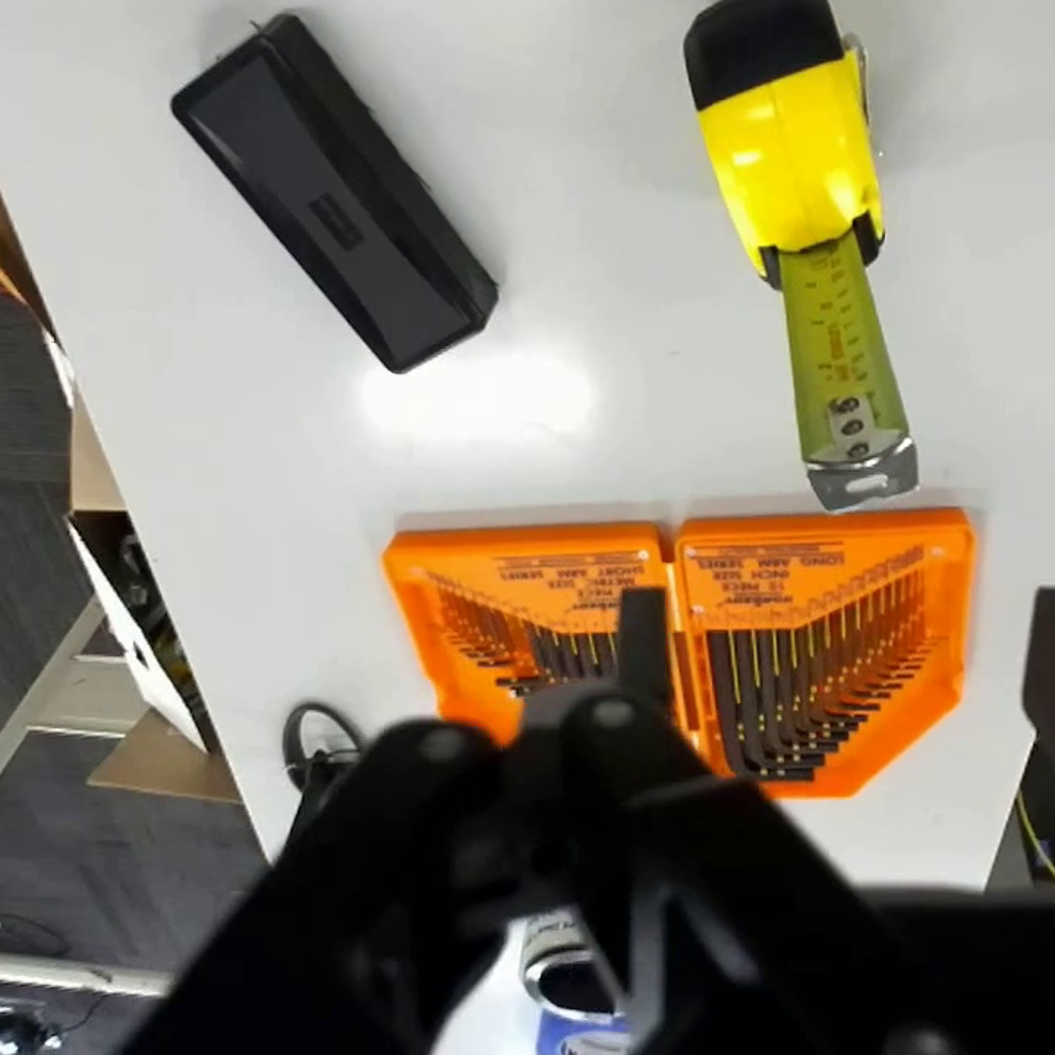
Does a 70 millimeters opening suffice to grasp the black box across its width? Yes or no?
Yes
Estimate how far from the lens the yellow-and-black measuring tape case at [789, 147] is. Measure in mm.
303 millimeters
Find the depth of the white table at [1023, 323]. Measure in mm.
415 millimeters
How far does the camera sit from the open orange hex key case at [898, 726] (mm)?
539 millimeters
